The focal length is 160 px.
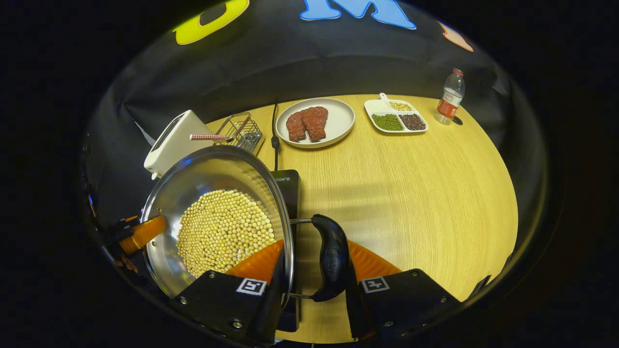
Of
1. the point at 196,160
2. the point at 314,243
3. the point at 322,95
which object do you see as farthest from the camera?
the point at 322,95

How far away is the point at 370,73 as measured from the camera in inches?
13.96

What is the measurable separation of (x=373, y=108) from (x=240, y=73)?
1.450ft

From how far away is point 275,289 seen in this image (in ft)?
0.209

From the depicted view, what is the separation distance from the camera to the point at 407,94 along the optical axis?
15.84 inches

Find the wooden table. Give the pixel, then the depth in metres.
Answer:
(416,193), 0.252 metres

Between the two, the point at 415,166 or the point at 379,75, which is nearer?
the point at 415,166

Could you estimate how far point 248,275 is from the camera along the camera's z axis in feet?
0.239

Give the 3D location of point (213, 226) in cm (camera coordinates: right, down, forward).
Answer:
(-13.8, 7.9, 18.2)

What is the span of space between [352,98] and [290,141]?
29.0 cm

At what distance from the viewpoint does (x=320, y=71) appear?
1.223 feet

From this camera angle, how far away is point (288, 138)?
0.372 meters

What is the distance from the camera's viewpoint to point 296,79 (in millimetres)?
405

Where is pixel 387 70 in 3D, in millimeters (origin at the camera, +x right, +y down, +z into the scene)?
(243, -384, 327)

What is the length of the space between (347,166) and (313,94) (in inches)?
13.46

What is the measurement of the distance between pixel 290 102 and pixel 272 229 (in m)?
0.500

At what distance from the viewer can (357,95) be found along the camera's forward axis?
45.2 cm

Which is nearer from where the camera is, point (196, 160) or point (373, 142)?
point (196, 160)
